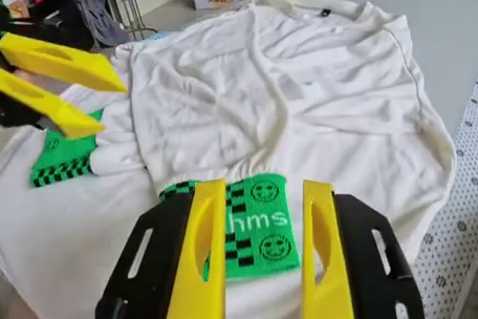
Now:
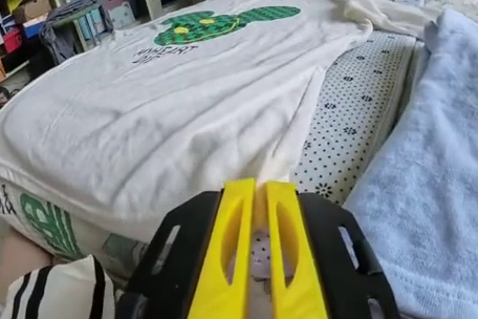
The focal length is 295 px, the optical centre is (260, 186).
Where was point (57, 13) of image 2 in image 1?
out of view
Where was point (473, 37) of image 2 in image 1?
out of view
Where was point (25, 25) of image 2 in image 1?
out of view
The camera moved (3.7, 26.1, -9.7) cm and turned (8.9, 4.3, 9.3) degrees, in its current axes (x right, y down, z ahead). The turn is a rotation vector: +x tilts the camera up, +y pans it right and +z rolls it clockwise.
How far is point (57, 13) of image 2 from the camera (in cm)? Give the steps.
In image 1: out of view, so can't triangulate
Depth by eye ≈ 150.7 cm
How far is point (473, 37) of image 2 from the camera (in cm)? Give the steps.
In image 1: out of view, so can't triangulate
Depth by eye ≈ 27.2 cm
